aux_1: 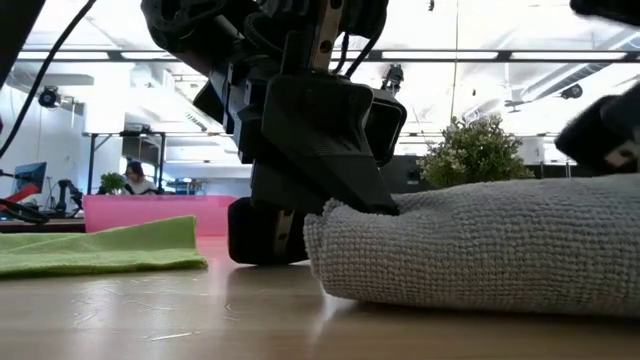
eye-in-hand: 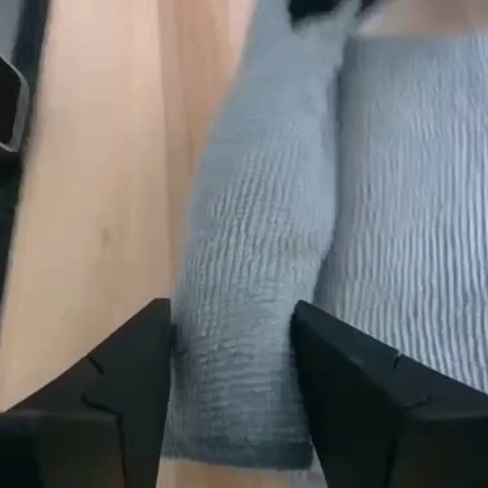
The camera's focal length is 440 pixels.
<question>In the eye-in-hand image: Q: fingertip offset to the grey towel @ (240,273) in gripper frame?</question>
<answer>0.1 cm left; 1.6 cm up; 0.6 cm back.</answer>
